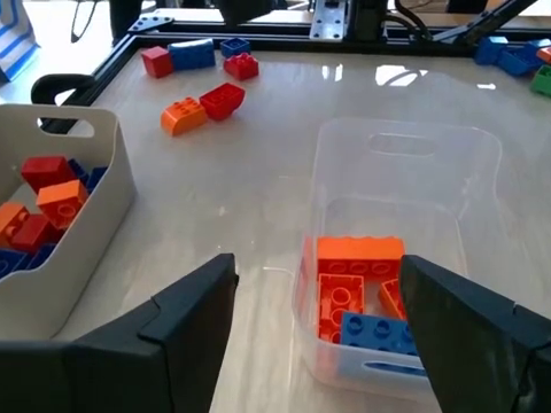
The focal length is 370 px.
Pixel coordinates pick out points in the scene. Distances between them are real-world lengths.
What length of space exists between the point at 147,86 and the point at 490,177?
1.446 ft

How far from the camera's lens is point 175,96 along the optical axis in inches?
19.61

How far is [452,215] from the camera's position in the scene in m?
0.34

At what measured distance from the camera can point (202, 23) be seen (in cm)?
62.9

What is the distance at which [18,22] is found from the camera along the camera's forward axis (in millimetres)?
2466

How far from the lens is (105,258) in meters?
0.32

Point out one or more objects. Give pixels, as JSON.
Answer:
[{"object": "clear tray", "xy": [406, 172]}]

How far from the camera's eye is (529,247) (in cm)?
31.3

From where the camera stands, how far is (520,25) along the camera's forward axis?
57.1cm

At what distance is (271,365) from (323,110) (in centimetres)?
31.6

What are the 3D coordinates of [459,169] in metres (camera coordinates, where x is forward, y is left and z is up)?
(0.316, -0.157, 0.032)

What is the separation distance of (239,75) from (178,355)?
0.50 metres

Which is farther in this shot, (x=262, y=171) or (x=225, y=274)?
(x=262, y=171)

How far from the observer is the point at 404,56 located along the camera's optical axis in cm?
55.3

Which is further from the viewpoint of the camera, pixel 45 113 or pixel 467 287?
pixel 45 113

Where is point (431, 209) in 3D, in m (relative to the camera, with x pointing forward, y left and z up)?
(0.346, -0.145, -0.003)

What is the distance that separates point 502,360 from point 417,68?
21.38 inches

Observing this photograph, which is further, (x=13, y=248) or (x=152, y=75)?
(x=152, y=75)
